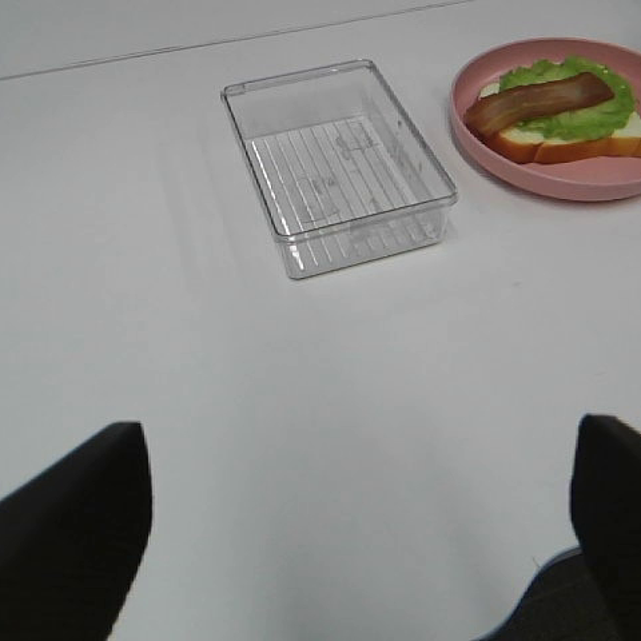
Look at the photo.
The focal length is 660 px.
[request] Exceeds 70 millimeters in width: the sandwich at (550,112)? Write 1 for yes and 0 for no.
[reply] 1
